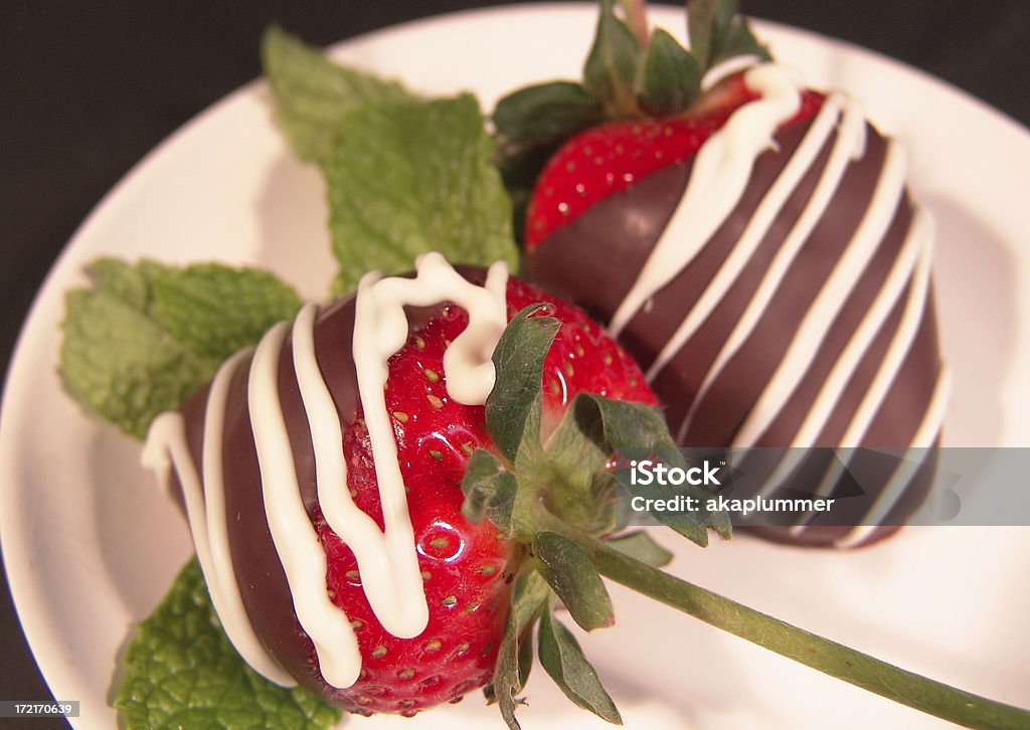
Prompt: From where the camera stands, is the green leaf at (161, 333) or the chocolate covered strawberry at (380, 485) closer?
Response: It's the chocolate covered strawberry.

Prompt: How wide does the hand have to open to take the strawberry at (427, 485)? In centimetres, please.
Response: Around 3.8 centimetres, I'd say.

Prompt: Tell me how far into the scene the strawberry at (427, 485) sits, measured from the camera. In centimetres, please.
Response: Somewhere near 12.6 centimetres.

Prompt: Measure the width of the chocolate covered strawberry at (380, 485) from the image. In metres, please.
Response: Best guess: 0.039 metres.

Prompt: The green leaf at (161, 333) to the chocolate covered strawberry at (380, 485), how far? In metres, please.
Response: Roughly 0.051 metres in a straight line.

